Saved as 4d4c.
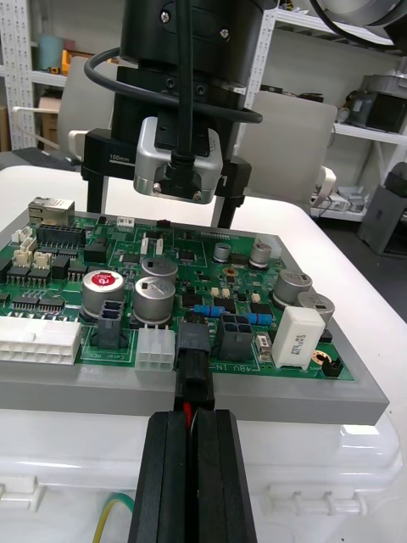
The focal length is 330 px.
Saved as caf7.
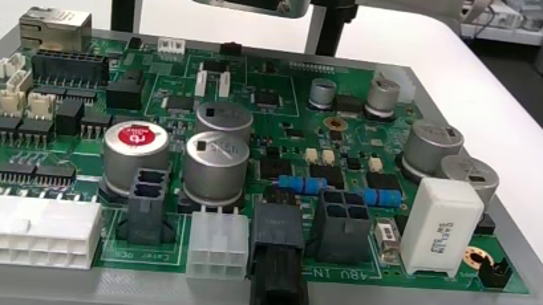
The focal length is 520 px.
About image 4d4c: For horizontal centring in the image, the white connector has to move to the right.
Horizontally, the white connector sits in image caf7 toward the left.
